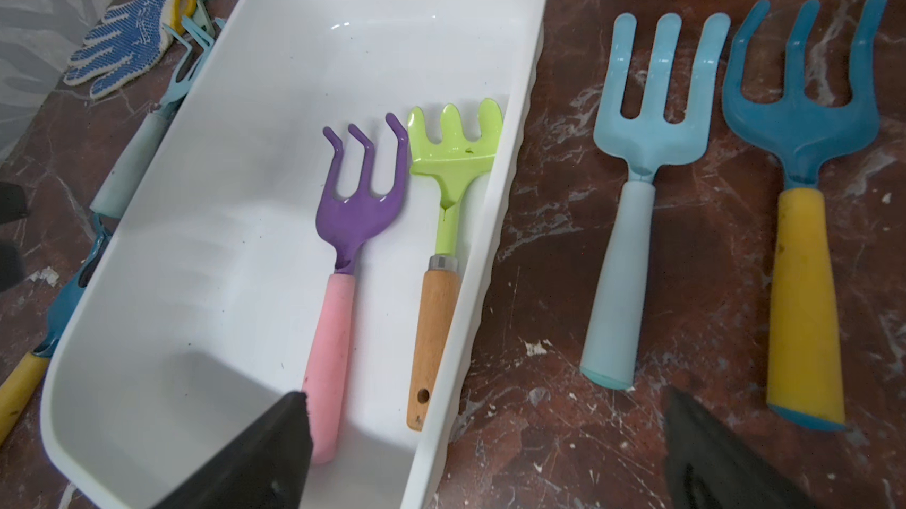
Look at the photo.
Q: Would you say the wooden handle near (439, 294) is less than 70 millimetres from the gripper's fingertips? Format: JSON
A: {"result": false}
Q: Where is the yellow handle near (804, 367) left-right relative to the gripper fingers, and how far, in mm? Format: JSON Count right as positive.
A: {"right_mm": 139}
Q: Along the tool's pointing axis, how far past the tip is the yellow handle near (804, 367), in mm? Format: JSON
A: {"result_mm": 48}
